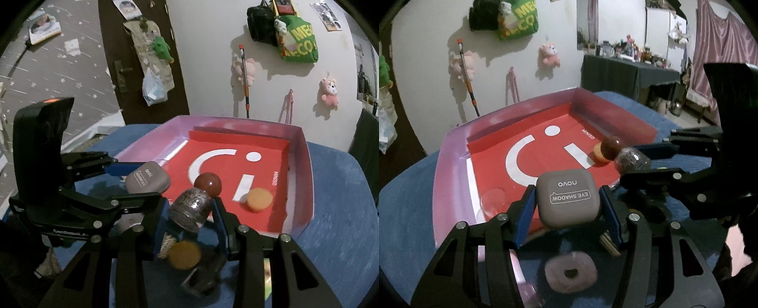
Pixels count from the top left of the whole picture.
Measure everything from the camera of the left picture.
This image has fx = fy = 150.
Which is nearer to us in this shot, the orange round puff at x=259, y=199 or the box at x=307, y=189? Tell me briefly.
Closer: the box
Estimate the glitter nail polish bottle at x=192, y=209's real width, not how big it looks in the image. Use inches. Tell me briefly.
Something like 1.2 inches.
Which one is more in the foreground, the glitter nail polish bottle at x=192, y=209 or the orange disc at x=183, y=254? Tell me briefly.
That's the glitter nail polish bottle.
